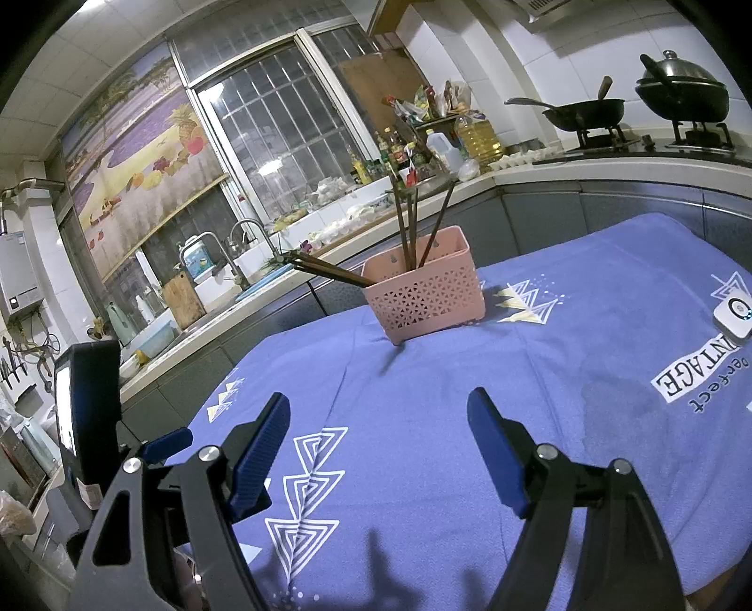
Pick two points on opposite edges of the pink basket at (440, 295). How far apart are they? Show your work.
Physical size ≈ 15.8 cm
Opposite edges: (368, 302), (475, 269)
Size in the image = √((475 - 368)² + (302 - 269)²) = 112 px
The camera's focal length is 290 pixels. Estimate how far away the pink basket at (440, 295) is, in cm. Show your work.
Depth = focal length · physical size / size in the image = 290 · 15.8 / 112 = 40.9 cm
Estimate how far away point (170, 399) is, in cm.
90.2
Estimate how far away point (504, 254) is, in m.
1.013
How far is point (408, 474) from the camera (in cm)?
24.9
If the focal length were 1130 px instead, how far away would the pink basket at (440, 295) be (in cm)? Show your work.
Depth = focal length · physical size / size in the image = 1130 · 15.8 / 112 = 159.4 cm
